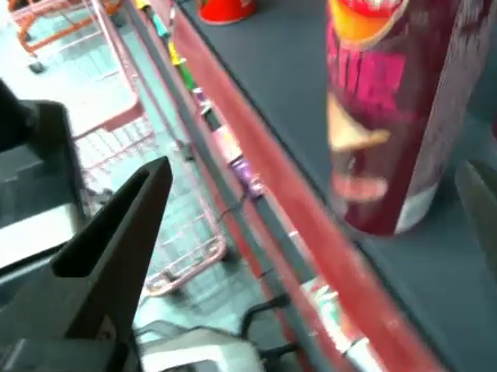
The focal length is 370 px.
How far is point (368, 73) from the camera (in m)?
0.135
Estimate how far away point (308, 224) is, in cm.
26.6
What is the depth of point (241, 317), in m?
1.130
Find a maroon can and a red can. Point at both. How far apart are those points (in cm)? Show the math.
Maroon can: at (409, 28), depth ≈ 11.7 cm
Red can: at (228, 6), depth ≈ 40.2 cm
Difference in the image plane ≈ 17.5 cm
Depth difference = 40.2 - 11.7 = 28.5 cm
Total distance = √(difference in the image plane² + depth difference²) = √(17.5² + 28.5²) = 33.4 cm
